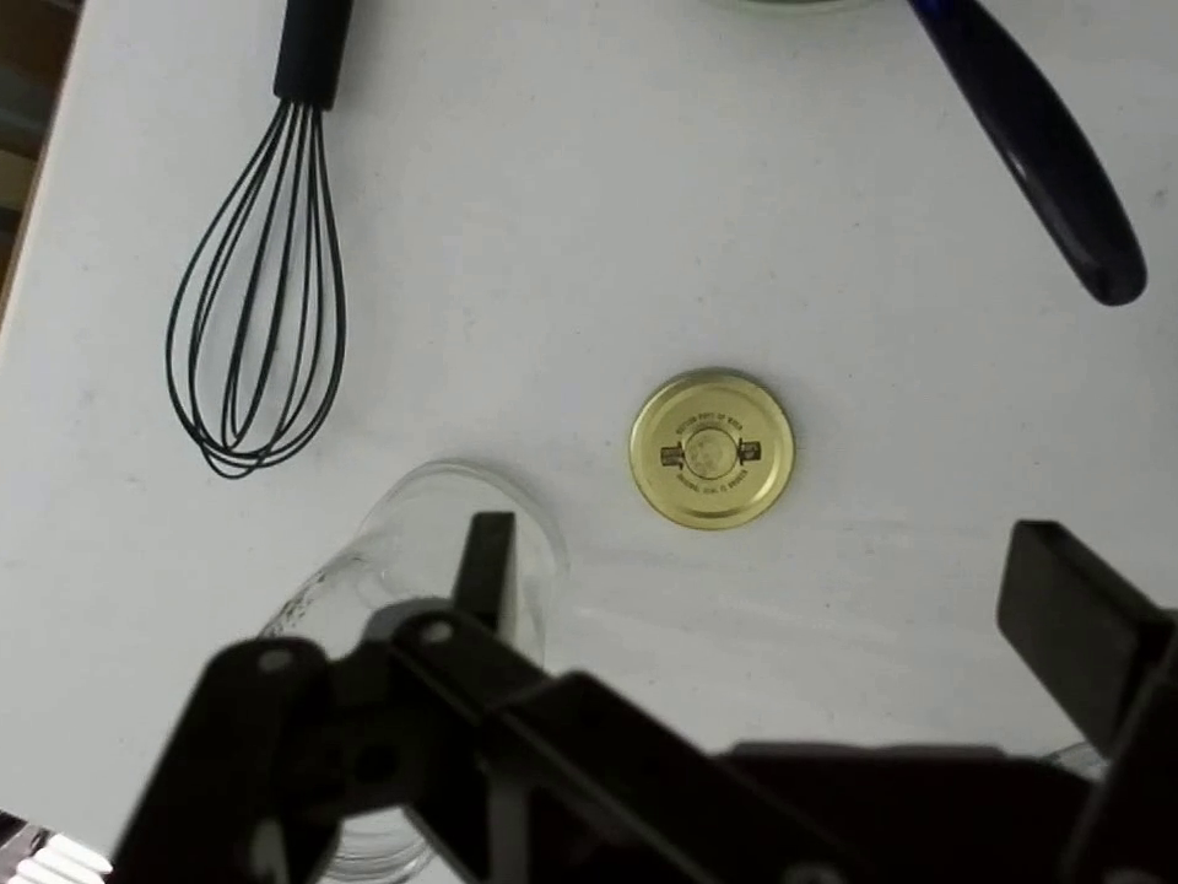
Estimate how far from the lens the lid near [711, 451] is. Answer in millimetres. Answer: 366 mm.
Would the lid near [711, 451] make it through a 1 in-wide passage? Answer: No.
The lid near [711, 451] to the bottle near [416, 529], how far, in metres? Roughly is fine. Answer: 0.12 m.
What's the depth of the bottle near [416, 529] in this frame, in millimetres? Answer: 361 mm.
